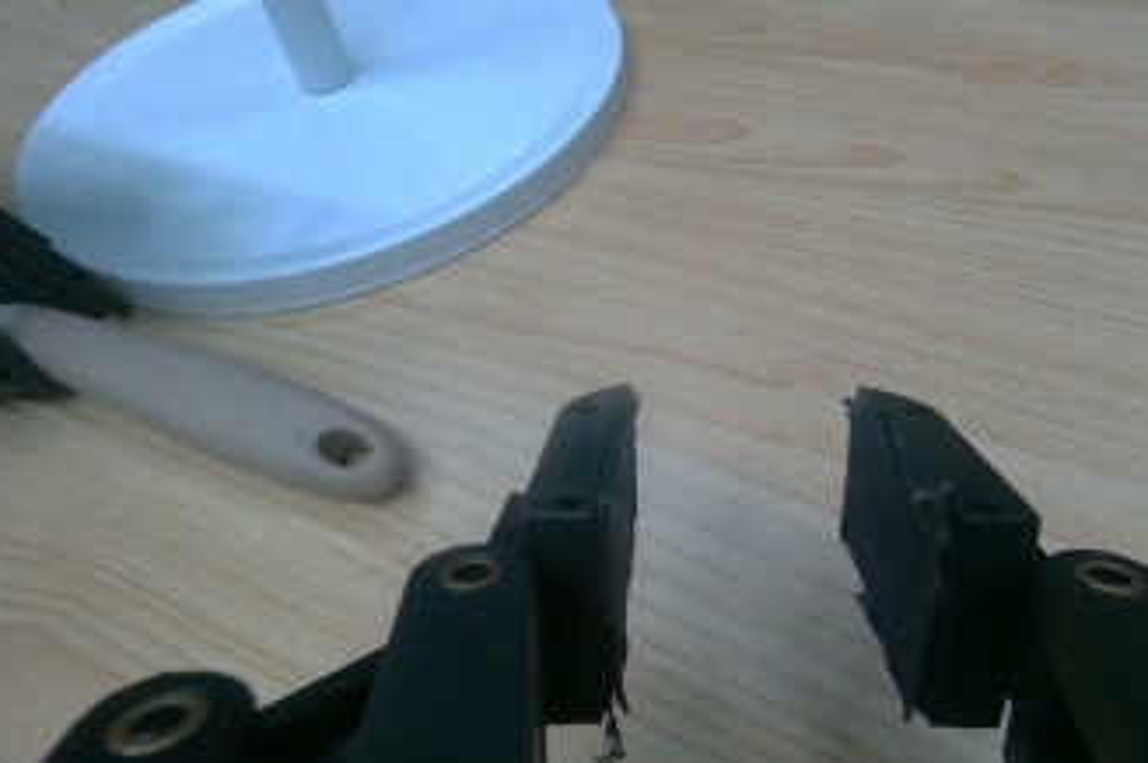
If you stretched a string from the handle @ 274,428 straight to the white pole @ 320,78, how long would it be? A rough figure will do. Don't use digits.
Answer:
Fifteen centimetres.
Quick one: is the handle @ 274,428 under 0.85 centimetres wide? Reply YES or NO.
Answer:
NO.
